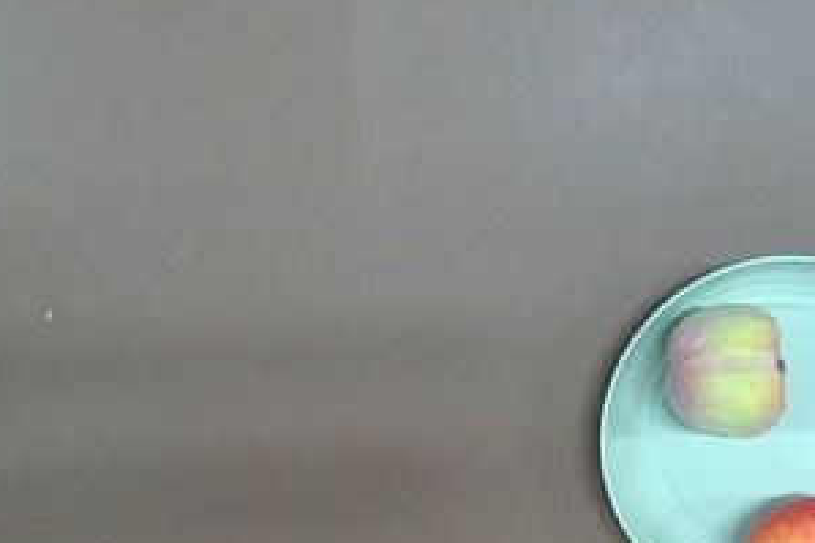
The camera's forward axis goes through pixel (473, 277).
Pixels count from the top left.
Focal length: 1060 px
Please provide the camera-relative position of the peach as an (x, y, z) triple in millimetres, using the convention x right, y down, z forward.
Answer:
(138, 52, 580)
